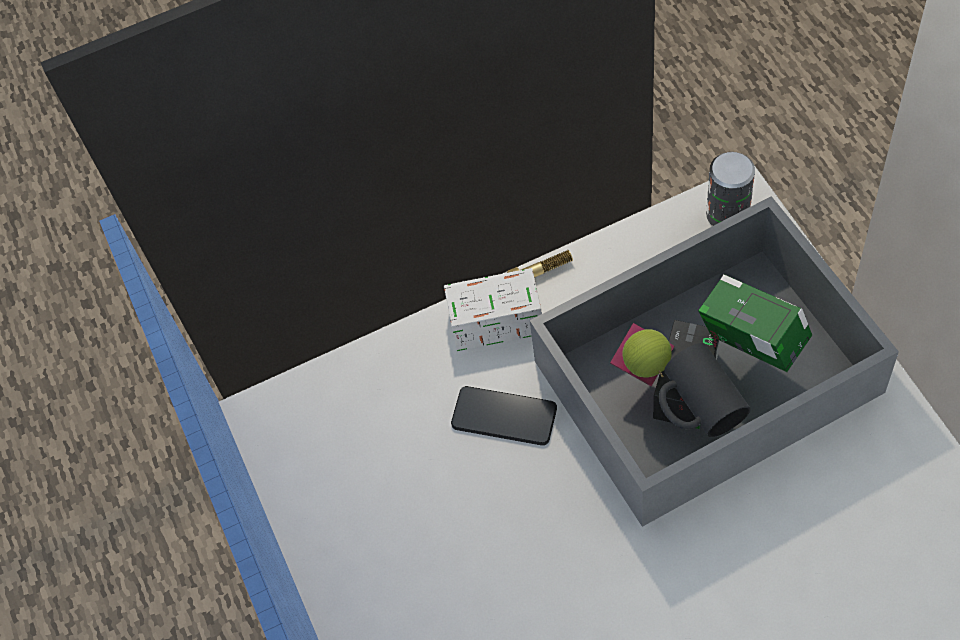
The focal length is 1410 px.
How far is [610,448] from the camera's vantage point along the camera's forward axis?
1.881m

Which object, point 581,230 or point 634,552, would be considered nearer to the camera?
point 634,552

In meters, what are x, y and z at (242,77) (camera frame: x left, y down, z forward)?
(0.348, -0.355, 2.068)

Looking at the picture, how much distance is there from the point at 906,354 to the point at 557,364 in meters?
1.036

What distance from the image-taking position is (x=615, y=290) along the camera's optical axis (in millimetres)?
1997

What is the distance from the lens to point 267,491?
2.009 m

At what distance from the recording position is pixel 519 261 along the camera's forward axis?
280.2 centimetres

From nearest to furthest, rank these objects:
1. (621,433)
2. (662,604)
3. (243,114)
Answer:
(662,604), (621,433), (243,114)

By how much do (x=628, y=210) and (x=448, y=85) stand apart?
26.26 inches

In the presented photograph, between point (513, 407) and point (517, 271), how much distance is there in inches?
7.89

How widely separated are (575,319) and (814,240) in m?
1.239

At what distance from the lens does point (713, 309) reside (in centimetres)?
191.5

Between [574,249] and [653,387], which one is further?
[574,249]

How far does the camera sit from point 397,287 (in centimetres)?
268.4

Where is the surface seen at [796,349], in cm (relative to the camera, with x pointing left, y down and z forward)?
(-42.6, 4.0, 190.1)

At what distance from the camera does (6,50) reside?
3.592 meters

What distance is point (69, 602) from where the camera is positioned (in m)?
2.817
